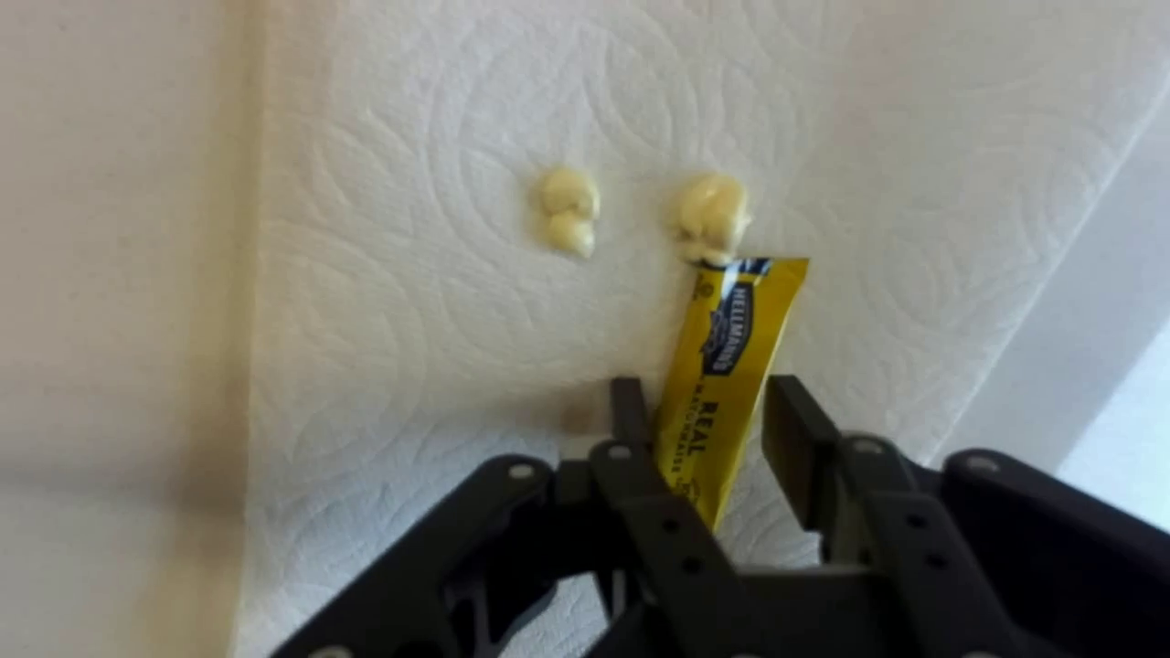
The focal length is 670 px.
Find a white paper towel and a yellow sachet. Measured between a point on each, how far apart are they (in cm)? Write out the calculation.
White paper towel: at (920, 124), depth ~ 13.5 cm
Yellow sachet: at (745, 293), depth ~ 14.5 cm
Gap in the image plane ~ 4.7 cm
Depth gap = 14.5 - 13.5 = 1.0 cm
Straight-line distance = sqrt(gap in the image plane**2 + depth gap**2) = sqrt(4.7**2 + 1.0**2) = 4.8 cm
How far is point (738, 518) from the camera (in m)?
0.19
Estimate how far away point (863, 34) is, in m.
0.13
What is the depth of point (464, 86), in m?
0.12
